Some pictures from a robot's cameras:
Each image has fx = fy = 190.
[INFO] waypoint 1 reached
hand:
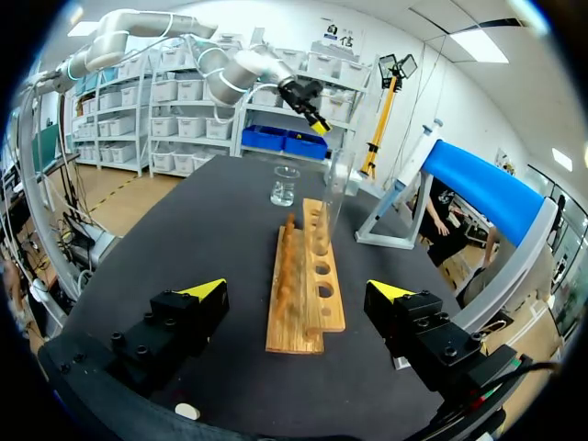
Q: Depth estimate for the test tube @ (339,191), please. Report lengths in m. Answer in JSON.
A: {"answer_m": 0.191}
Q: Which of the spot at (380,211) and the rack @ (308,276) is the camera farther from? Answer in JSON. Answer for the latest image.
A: {"answer": "spot at (380,211)"}
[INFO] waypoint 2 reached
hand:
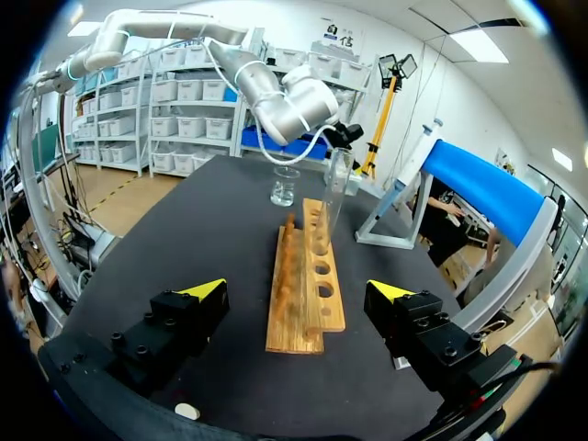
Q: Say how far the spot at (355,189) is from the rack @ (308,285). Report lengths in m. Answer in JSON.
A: {"answer_m": 0.502}
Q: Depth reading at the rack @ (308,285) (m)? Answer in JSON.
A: {"answer_m": 0.186}
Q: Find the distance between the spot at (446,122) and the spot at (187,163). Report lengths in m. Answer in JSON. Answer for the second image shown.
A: {"answer_m": 3.564}
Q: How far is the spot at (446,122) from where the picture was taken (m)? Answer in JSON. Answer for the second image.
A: {"answer_m": 2.012}
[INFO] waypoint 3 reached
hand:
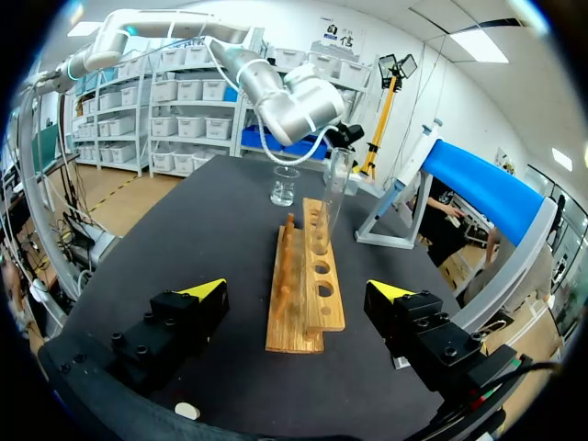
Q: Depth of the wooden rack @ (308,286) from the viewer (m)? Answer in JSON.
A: {"answer_m": 0.186}
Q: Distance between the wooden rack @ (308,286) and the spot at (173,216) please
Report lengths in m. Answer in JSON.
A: {"answer_m": 0.331}
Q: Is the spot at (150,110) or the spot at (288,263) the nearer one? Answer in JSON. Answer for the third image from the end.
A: {"answer": "spot at (288,263)"}
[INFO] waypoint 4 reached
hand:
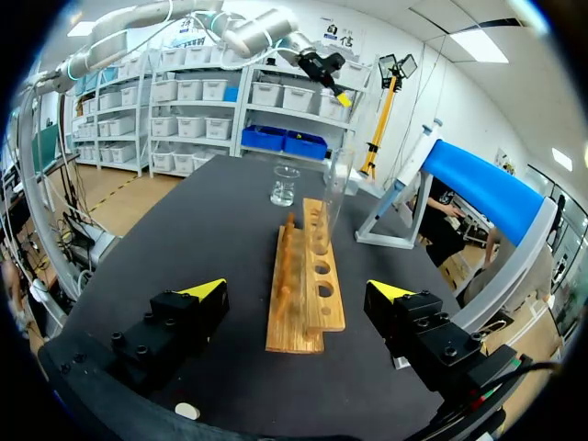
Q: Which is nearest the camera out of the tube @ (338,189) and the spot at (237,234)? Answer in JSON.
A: {"answer": "tube @ (338,189)"}
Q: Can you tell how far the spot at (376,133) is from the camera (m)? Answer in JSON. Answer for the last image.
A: {"answer_m": 1.670}
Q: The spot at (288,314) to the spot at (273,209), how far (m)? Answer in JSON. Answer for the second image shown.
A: {"answer_m": 0.280}
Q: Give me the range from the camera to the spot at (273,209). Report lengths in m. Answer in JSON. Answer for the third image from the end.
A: {"answer_m": 0.462}
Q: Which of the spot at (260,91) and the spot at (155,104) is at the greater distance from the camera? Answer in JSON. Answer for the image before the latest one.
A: {"answer": "spot at (155,104)"}
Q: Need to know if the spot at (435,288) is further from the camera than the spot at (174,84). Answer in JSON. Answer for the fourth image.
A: {"answer": false}
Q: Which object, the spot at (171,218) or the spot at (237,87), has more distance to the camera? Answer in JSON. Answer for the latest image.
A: {"answer": "spot at (237,87)"}
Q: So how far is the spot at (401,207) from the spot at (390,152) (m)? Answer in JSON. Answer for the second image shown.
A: {"answer_m": 0.753}
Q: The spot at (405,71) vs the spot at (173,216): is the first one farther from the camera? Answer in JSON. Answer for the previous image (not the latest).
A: {"answer": true}
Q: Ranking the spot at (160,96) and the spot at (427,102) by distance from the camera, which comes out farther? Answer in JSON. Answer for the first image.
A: {"answer": "spot at (427,102)"}
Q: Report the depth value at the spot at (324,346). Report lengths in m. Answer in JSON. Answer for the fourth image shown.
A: {"answer_m": 0.203}
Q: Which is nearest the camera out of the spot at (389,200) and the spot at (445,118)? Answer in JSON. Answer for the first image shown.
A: {"answer": "spot at (389,200)"}
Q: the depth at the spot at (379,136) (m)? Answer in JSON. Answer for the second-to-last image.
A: {"answer_m": 1.677}
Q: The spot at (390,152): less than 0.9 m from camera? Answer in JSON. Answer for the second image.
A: {"answer": false}
